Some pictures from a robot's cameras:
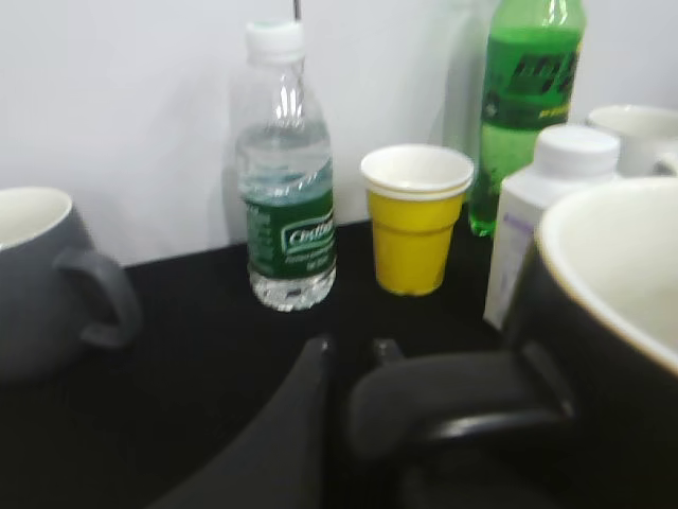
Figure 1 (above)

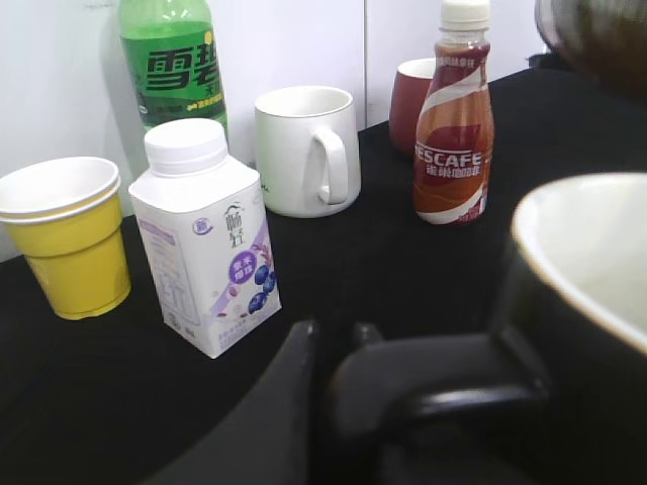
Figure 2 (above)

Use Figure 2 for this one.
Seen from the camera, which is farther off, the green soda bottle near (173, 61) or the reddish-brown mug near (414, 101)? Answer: The reddish-brown mug.
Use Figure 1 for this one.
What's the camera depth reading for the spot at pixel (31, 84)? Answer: 313 millimetres.
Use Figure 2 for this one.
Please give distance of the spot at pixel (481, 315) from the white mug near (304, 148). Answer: 178 millimetres.
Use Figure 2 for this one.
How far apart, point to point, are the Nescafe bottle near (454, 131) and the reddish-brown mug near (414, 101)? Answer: 134 millimetres.
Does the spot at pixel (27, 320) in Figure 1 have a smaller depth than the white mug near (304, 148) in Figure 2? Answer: Yes.
